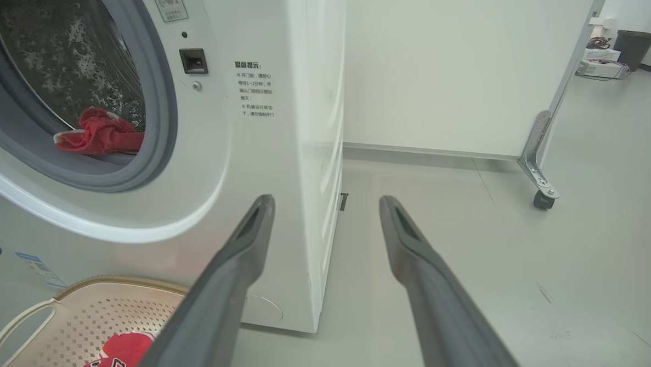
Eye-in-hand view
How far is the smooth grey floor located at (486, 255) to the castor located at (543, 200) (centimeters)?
I get 28.2cm.
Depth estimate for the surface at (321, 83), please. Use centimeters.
It's about 30.9cm away.
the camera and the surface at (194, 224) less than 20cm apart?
no
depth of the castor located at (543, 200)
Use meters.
Close to 0.750m.
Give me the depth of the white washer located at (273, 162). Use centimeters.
About 25.2cm from the camera.
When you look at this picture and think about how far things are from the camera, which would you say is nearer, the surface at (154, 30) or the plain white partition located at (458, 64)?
The surface at (154, 30).
